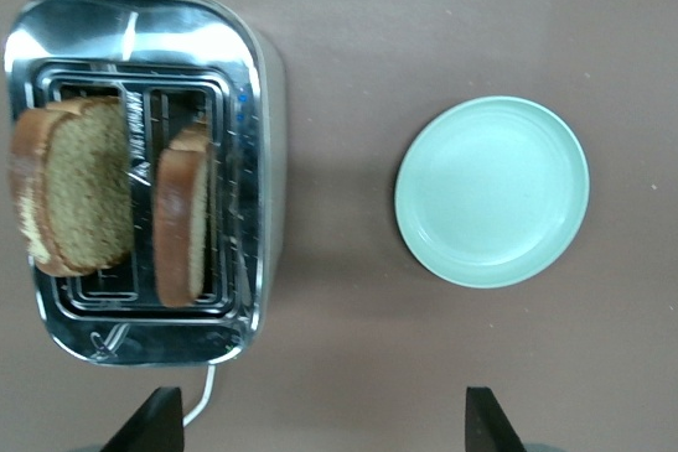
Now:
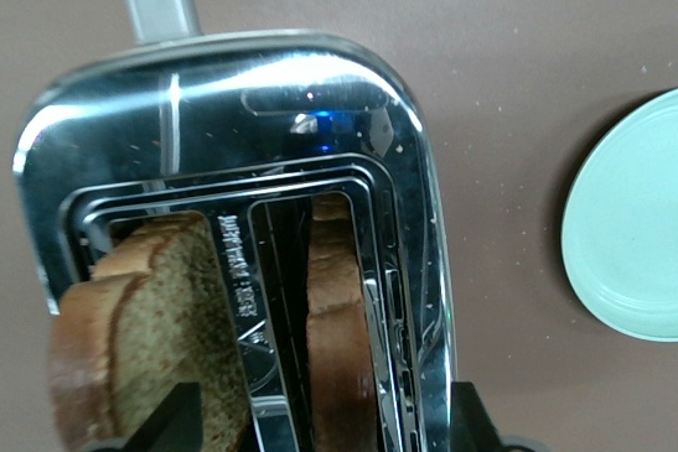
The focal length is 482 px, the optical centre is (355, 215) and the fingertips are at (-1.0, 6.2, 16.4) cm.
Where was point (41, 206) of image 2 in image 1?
[19, 65]
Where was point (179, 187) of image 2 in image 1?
[107, 70]
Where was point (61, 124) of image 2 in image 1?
[39, 18]
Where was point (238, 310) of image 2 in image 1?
[132, 154]
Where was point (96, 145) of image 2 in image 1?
[60, 33]
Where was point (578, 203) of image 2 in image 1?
[410, 167]
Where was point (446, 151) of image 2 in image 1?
[324, 117]
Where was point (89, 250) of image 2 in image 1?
[44, 96]
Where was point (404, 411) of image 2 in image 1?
[230, 247]
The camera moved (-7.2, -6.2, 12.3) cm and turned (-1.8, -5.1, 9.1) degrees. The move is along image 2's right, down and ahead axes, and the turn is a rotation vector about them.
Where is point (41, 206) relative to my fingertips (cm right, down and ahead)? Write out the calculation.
Same point in image 1: (19, 65)
Lens distortion: small
With the camera's turn undone = (19, 65) rotated by (1.8, 5.1, -9.1) degrees = (57, 107)
Parallax in y = 107 - 206 = -99 px
Pixels from centre = 107 - 215 = -108 px
Depth = (focal length * move down - pixels from centre * move ahead) / parallax = (482 * (-6.2) - (-108) * 12.3) / (-99) = (-2988.4 - (-1328.4)) / (-99) = -1660 / (-99) = 16.8 cm
Right of the camera ~ -11.1 cm
Down from the camera ~ -0.3 cm
From the fingertips = (right, down, depth) - fingertips = (-11.1, -0.3, 16.8) - (-1.0, 6.2, 16.4) = (-10.1, -6.5, 0.4) cm
If I closed now, would that point be between the fingertips? no
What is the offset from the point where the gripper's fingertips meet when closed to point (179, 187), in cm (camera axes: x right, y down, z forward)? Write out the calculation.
Same point in image 1: (107, 70)
Lens distortion: small
With the camera's turn undone = (107, 70) rotated by (1.8, 5.1, -9.1) degrees = (137, 96)
Parallax in y = 96 - 187 = -91 px
Pixels from centre = 96 - 215 = -119 px
Depth = (focal length * move down - pixels from centre * move ahead) / parallax = (482 * (-6.2) - (-119) * 12.3) / (-91) = (-2988.4 - (-1463.7)) / (-91) = -1524.7 / (-91) = 16.8 cm
Right of the camera = (x - centre x) * depth / focal length = (179 - 355) * 16.8 / 482 = -6.1 cm
Down from the camera = (y - centre y) * depth / focal length = (187 - 215) * 16.8 / 482 = -1.0 cm
From the fingertips = (right, down, depth) - fingertips = (-6.1, -1.0, 16.8) - (-1.0, 6.2, 16.4) = (-5.1, -7.2, 0.4) cm
If I closed now, would that point be between the fingertips? no
